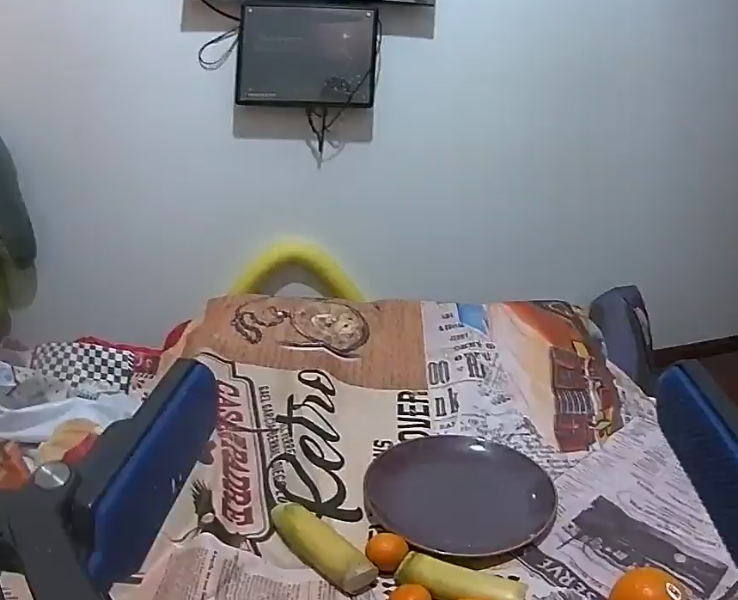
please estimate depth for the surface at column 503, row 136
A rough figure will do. 1.54 m.
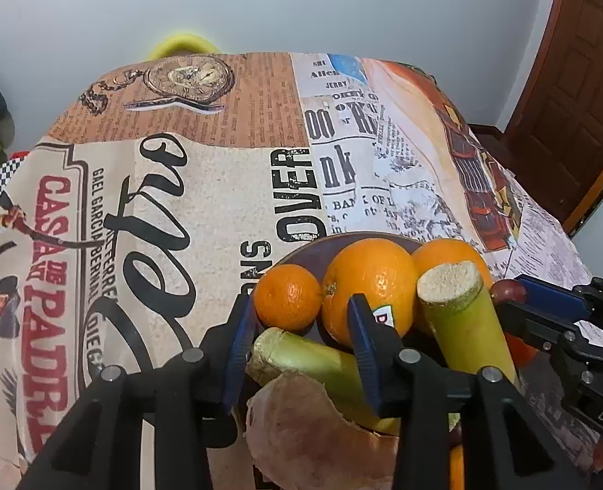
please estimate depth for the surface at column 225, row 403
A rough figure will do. 0.07 m.
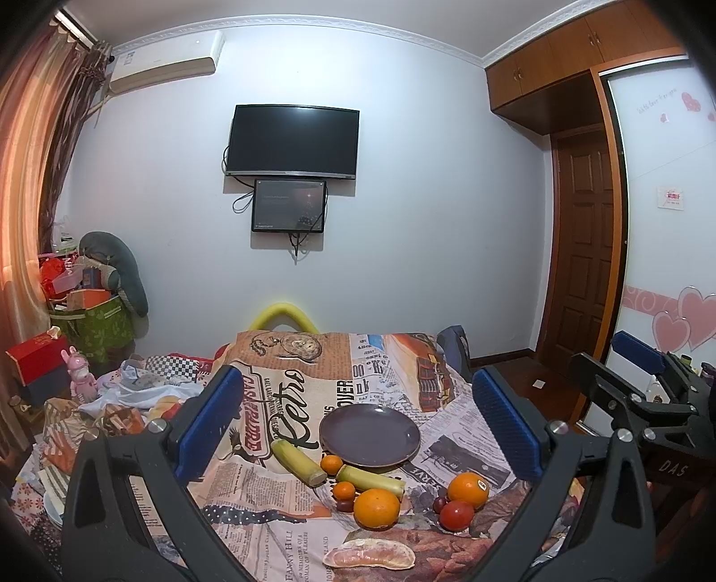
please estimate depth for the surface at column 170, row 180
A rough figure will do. 1.24 m.
